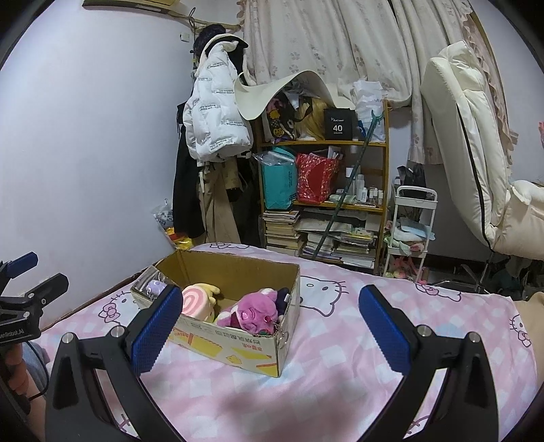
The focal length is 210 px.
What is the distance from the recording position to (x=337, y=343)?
0.288m

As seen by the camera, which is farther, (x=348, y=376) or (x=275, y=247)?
(x=275, y=247)

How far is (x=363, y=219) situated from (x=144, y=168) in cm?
130.1

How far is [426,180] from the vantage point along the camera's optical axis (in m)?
0.943

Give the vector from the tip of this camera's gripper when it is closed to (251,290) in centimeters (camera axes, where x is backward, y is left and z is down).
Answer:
(-23.7, 3.7, 8.0)

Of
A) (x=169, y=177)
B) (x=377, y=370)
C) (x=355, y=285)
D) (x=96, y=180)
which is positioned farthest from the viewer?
(x=169, y=177)

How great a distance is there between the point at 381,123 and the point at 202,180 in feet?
3.155

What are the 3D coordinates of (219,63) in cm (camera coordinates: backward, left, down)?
(-85.0, 27.4, -86.4)

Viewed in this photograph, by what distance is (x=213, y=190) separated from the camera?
1.155 m

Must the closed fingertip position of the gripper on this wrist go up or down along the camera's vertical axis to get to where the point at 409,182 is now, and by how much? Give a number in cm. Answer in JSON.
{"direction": "up", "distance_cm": 21.5}

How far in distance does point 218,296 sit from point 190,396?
21.9cm

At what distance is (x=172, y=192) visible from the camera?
1253 millimetres

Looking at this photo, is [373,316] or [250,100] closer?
[373,316]

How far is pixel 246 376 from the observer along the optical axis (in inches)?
9.59

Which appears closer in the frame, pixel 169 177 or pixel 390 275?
pixel 390 275

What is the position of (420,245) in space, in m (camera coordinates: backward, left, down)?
(-0.733, -0.644, 0.084)

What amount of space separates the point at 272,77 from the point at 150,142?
0.870 metres

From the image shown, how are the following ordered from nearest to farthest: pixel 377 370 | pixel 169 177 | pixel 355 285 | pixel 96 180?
pixel 377 370 → pixel 355 285 → pixel 96 180 → pixel 169 177

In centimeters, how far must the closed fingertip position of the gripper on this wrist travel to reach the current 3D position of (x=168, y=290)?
6.4

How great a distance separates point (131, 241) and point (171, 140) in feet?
2.281

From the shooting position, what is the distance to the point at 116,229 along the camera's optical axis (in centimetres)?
97.8

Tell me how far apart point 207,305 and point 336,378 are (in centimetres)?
22.1

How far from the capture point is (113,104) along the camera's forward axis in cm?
79.3

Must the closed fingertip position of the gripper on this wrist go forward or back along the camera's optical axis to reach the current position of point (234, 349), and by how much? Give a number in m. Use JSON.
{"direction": "forward", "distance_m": 0.102}

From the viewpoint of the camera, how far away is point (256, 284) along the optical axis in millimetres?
357

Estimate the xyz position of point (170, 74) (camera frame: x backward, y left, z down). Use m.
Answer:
(-1.043, 0.687, -1.038)

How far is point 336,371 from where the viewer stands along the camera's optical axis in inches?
9.43
